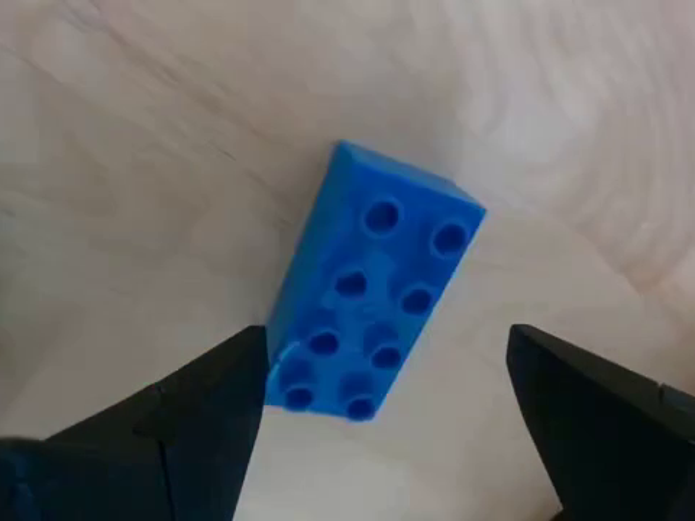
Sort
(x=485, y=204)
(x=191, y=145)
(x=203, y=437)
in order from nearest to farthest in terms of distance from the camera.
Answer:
1. (x=203, y=437)
2. (x=191, y=145)
3. (x=485, y=204)

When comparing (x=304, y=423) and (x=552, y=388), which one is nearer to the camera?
(x=552, y=388)

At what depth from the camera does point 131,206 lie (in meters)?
0.118

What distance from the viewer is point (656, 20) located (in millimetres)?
122

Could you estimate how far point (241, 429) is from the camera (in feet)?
0.281

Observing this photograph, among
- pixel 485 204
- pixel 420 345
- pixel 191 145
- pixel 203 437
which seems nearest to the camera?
pixel 203 437

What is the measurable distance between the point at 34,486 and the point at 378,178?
85mm

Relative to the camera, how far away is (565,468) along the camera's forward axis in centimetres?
8.4

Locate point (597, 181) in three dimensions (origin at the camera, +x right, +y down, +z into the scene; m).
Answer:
(0.075, -0.024, 0.141)

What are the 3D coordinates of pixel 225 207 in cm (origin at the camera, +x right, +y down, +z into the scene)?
(-3.2, -1.4, 12.3)

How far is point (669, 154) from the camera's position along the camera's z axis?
142mm

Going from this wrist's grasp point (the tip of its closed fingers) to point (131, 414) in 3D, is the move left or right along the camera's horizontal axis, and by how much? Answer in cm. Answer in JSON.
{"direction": "left", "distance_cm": 3.9}

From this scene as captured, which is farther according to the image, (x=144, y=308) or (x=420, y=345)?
(x=420, y=345)

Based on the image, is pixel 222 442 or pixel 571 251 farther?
pixel 571 251

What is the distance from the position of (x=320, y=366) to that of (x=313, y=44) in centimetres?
8.1

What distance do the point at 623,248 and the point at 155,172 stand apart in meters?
0.145

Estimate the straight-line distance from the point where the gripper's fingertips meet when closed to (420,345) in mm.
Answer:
52

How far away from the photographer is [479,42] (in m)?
0.116

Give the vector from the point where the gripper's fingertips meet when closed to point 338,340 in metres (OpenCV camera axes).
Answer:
(-0.012, 0.002, 0.015)

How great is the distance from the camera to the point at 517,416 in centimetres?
18.5

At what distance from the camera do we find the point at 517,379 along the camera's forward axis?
0.332 feet

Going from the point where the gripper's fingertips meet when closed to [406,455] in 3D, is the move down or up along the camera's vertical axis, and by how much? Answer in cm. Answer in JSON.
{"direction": "down", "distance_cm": 5.7}

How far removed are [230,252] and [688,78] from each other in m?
0.136

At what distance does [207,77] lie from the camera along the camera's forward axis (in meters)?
0.107

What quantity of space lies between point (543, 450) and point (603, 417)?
0.022 meters

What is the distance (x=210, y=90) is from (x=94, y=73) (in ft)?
0.081

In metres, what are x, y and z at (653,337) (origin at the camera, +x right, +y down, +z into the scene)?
(0.117, 0.030, 0.179)
